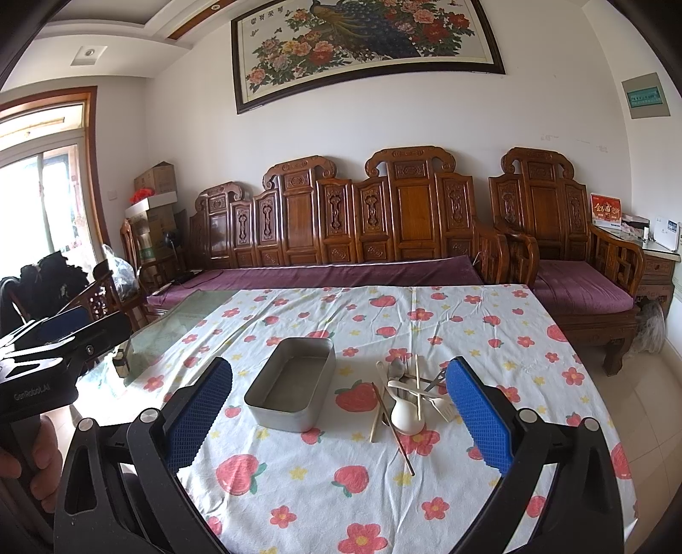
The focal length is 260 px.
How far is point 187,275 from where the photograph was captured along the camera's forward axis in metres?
1.78

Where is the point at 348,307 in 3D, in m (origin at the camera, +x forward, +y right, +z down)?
(0.786, 0.027, 0.059)

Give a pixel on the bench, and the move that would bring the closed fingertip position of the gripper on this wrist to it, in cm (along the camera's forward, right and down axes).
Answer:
(455, 271), offset (105.2, 55.5, -11.3)

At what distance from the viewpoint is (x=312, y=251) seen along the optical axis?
1.63 metres

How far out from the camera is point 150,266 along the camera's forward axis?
5.240 ft

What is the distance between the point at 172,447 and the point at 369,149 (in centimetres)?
163.4

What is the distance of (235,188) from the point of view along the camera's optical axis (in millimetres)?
1725

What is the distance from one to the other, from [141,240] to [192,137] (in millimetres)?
964

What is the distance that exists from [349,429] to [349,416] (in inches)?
1.15

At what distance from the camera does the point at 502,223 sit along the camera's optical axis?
115.9 centimetres

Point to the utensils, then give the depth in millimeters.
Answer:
(408,396), 428 millimeters

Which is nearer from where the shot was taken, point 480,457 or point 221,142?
point 480,457

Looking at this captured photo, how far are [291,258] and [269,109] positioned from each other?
107.8 centimetres

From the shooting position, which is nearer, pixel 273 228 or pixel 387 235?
pixel 387 235

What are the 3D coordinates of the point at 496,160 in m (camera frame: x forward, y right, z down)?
(1.198, 0.913, -0.743)

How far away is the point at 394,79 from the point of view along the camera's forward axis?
3.903 feet

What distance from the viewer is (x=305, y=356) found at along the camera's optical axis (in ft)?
1.90

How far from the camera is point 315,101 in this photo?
1.38 m

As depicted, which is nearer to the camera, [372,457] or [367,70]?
[372,457]
